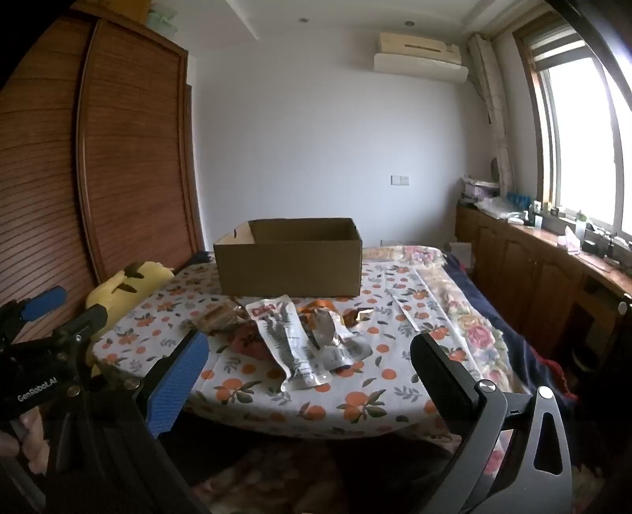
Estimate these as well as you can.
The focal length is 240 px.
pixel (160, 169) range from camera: 99.4 centimeters
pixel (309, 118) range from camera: 191.0 centimeters
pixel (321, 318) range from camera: 38.9 centimeters
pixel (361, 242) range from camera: 46.0 centimeters
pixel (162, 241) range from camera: 106.3 centimeters
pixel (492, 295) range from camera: 143.1 centimeters
